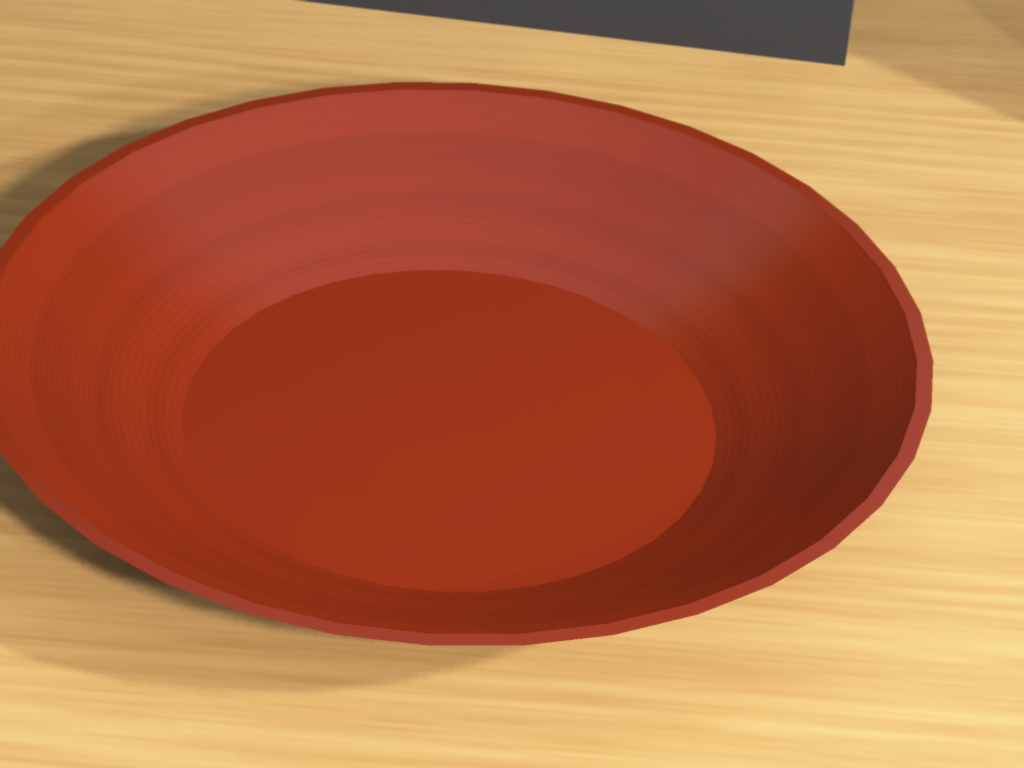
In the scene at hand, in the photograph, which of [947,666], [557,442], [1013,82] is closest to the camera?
[947,666]

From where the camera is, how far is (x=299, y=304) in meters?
0.68

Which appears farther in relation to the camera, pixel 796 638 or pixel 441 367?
pixel 441 367

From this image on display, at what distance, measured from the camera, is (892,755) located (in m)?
0.59

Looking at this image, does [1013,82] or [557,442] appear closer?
[557,442]

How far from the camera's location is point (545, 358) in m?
0.67

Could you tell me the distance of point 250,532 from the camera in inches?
24.50

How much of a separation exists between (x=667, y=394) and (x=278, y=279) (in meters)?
0.08

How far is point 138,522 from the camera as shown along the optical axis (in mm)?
604

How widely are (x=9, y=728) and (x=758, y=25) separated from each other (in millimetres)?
269

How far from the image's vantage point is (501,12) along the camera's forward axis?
2.549 feet

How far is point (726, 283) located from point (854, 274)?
27mm

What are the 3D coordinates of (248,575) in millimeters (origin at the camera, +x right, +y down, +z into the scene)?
(-45, 33, 599)

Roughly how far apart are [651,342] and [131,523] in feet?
0.41

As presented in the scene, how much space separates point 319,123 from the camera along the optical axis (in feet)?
2.30

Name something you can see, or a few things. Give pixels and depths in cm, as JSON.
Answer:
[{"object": "plate", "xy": [455, 364], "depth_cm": 66.7}]

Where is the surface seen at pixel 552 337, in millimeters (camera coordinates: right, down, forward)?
(8, -9, 675)

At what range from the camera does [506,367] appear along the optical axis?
2.187ft
